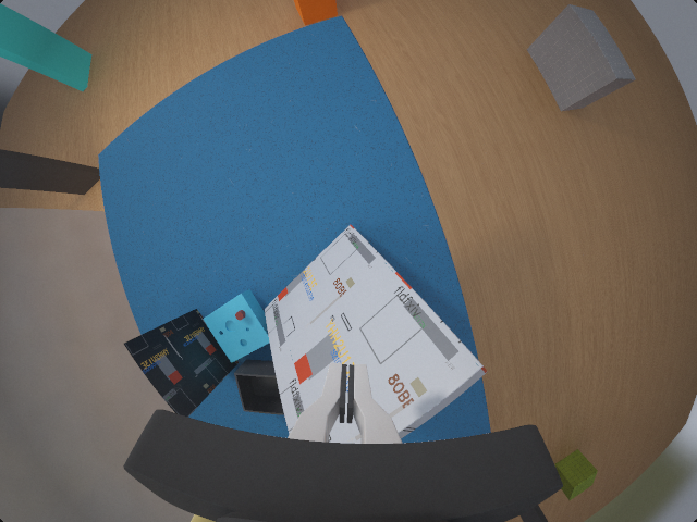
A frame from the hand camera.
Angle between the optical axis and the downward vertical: 6 deg
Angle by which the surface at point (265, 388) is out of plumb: 90 deg
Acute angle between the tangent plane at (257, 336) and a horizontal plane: 0 deg
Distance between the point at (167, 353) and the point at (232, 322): 4.0 inches
